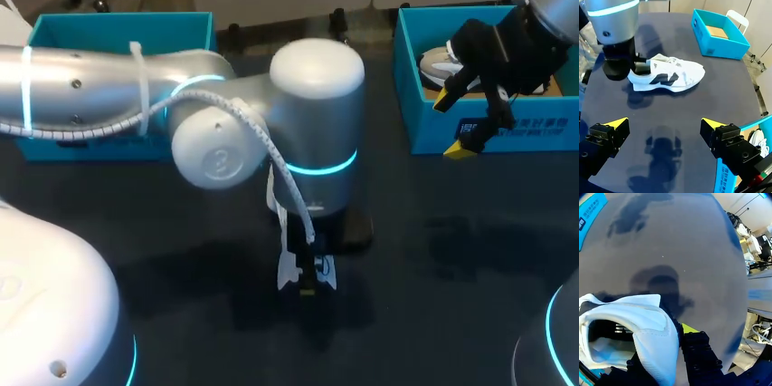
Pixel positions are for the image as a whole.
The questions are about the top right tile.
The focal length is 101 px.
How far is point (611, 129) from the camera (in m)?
0.072
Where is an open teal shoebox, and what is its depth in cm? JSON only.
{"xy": [716, 37], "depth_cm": 40.3}
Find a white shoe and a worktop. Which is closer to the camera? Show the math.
White shoe: pixel (670, 76), depth ≈ 32.7 cm
Worktop: pixel (663, 124), depth ≈ 36.7 cm
Comparison: 32.7 < 36.7
Closer: white shoe
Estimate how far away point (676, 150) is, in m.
0.318
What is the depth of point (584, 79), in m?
0.890
